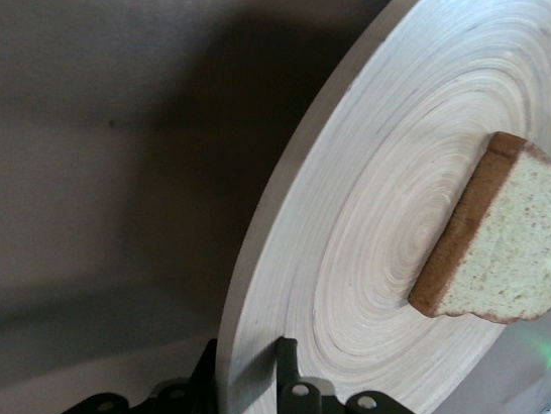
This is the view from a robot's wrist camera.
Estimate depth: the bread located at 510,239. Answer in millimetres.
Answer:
220 millimetres
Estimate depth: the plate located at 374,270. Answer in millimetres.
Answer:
188 millimetres
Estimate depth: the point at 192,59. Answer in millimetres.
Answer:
121 millimetres
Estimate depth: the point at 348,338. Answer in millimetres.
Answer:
194 millimetres
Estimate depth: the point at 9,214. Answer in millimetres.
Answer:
112 millimetres
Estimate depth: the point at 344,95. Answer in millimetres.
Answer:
103 millimetres
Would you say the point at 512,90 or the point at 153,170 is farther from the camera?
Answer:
the point at 512,90
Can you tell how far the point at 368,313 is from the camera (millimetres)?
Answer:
199 millimetres
